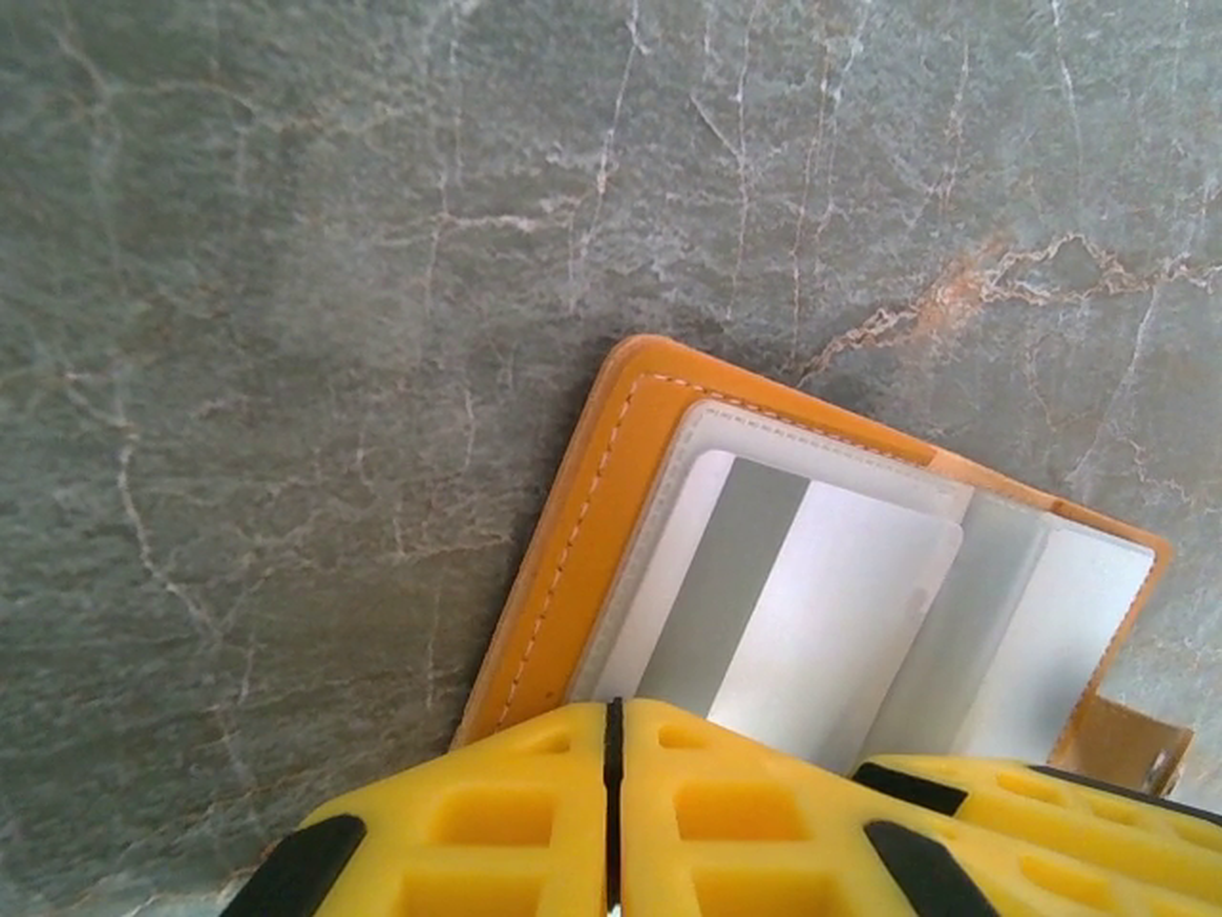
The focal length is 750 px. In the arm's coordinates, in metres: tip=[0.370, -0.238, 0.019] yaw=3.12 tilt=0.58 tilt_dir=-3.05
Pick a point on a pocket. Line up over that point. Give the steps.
Pocket: pixel (821, 612)
Going straight down, the gripper lands at: (581, 705)
Error right in the picture ≈ 0.033 m
Error up in the picture ≈ 0.008 m
Picture right, in the arm's axes = (cos(yaw), sin(yaw)) = (cos(3.12), sin(3.12)) = (-1.000, 0.022)
Picture up, in the arm's axes = (-sin(yaw), cos(yaw)) = (-0.022, -1.000)
Move = error right × picture right + error up × picture up = 0.033 × (-1.000, 0.022) + 0.008 × (-0.022, -1.000) = (-0.033, -0.007) m
Goal = tip + move = (0.370, -0.238) + (-0.033, -0.007) = (0.337, -0.245) m
Length of the move = √((-0.033)² + (-0.007)²) = 0.034 m
Lined up already (within 0.02 m)? 0.034 ≥ 0.02, so no
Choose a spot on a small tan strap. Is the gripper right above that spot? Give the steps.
Small tan strap: pixel (1127, 734)
Going straight down, the gripper lands at: (581, 705)
Error right in the picture ≈ 0.124 m
Error up in the picture ≈ -0.051 m
Picture right, in the arm's axes = (cos(yaw), sin(yaw)) = (cos(3.12), sin(3.12)) = (-1.000, 0.022)
Picture up, in the arm's axes = (-sin(yaw), cos(yaw)) = (-0.022, -1.000)
Move = error right × picture right + error up × picture up = 0.124 × (-1.000, 0.022) + (-0.051) × (-0.022, -1.000) = (-0.123, 0.054) m
Goal = tip + move = (0.370, -0.238) + (-0.123, 0.054) = (0.247, -0.184) m
Length of the move = √((-0.123)² + 0.054²) = 0.134 m
Lined up (within 0.02 m)? 0.134 ≥ 0.02, so no
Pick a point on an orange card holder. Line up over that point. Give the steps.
Orange card holder: pixel (569, 545)
Going straight down, the gripper lands at: (581, 705)
Error right in the picture ≈ -0.004 m
Error up in the picture ≈ 0.028 m
Picture right, in the arm's axes = (cos(yaw), sin(yaw)) = (cos(3.12), sin(3.12)) = (-1.000, 0.022)
Picture up, in the arm's axes = (-sin(yaw), cos(yaw)) = (-0.022, -1.000)
Move = error right × picture right + error up × picture up = -0.004 × (-1.000, 0.022) + 0.028 × (-0.022, -1.000) = (0.003, -0.028) m
Goal = tip + move = (0.370, -0.238) + (0.003, -0.028) = (0.373, -0.266) m
Length of the move = √(0.003² + (-0.028)²) = 0.028 m
Lined up already (within 0.02 m)? 0.028 ≥ 0.02, so no
